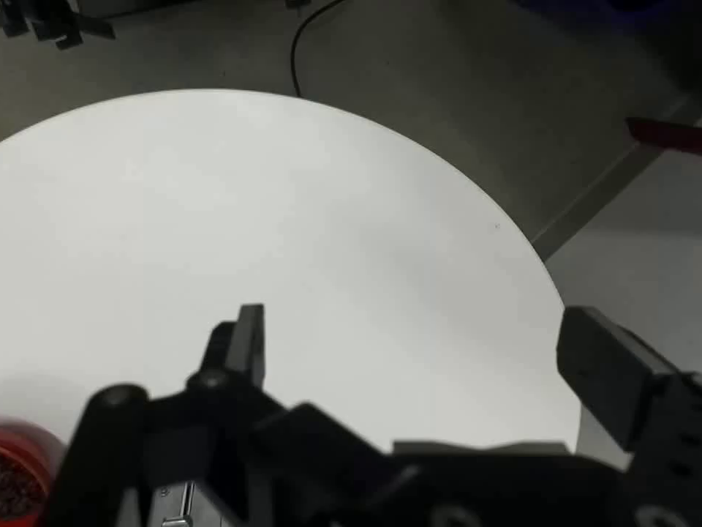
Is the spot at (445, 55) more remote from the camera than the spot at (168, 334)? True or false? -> true
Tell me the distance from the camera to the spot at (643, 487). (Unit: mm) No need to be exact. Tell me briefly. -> 82 millimeters from the camera.
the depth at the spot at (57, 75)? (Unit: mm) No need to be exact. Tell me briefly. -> Somewhere near 1152 millimeters.
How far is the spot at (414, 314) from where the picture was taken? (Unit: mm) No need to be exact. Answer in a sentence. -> It's about 629 millimeters away.
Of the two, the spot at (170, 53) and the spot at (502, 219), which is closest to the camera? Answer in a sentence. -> Pretty sure it's the spot at (502, 219).
